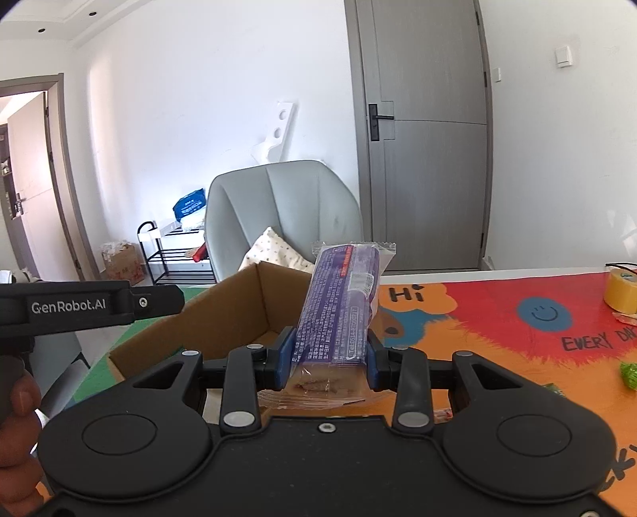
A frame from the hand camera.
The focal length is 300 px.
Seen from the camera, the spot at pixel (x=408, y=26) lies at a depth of 51 inches.
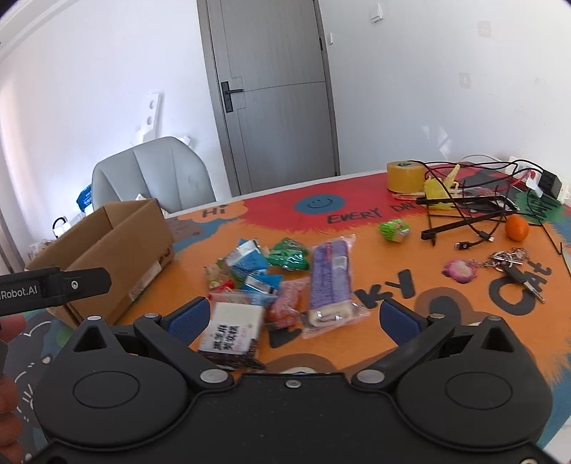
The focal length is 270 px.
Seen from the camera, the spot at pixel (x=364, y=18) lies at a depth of 38 inches.
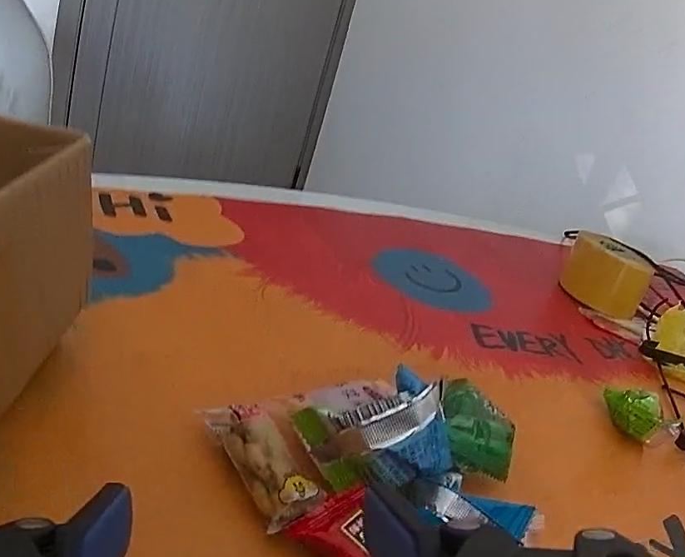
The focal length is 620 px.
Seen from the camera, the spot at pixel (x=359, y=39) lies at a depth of 69 inches.
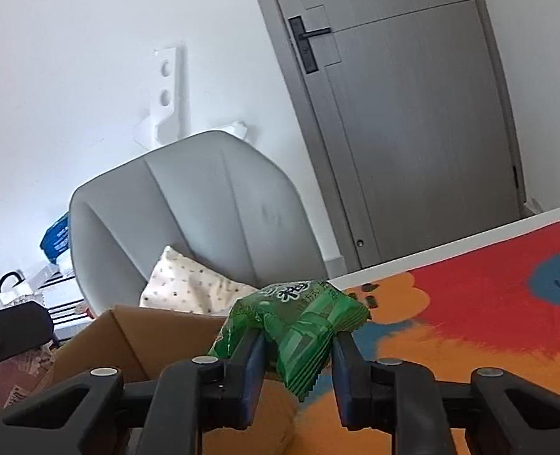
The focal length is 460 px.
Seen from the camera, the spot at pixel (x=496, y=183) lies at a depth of 72 inches.
